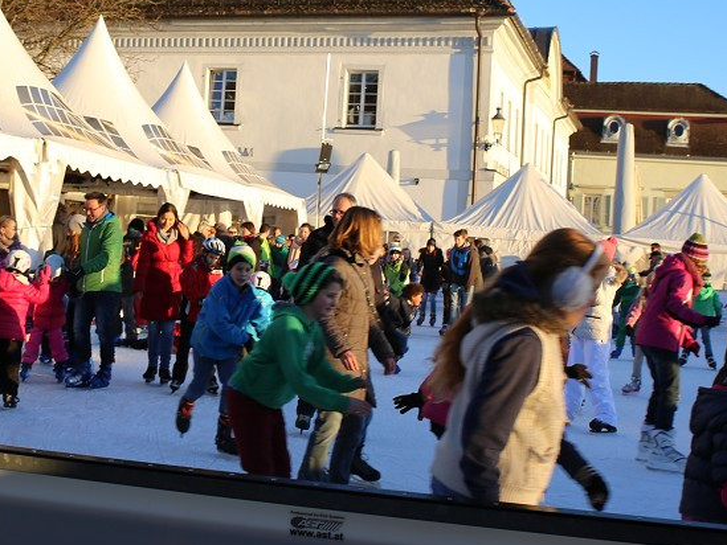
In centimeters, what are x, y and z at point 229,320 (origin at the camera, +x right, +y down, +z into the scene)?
(-92, 33, 755)

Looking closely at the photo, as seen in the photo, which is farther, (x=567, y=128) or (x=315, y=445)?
(x=567, y=128)

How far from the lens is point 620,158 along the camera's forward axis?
1100 inches

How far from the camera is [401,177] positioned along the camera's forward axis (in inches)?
1231

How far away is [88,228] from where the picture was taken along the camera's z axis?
33.0 ft

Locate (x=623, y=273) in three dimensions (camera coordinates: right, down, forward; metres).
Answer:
(3.80, -0.01, 16.76)

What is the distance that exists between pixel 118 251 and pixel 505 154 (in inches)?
986

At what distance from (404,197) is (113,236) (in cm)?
1644

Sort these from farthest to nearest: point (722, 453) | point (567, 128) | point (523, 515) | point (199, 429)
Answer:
point (567, 128) → point (199, 429) → point (722, 453) → point (523, 515)

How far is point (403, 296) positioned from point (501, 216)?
33.1ft

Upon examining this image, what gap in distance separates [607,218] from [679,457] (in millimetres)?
52012

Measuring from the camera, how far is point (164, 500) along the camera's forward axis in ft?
8.79

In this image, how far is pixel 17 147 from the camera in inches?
492

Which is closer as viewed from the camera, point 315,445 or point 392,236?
point 315,445

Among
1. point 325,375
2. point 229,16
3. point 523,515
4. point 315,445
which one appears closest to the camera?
point 523,515

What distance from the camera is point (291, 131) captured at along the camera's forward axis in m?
31.7

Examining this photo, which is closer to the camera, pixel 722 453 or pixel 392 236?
pixel 722 453

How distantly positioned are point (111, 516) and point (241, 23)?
3020 cm

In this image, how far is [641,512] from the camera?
6.81 metres

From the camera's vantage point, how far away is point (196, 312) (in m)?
11.3

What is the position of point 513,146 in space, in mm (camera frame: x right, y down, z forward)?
(4801, -4112, 36064)

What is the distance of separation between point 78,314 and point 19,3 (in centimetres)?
1722

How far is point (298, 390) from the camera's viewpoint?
4.53 meters
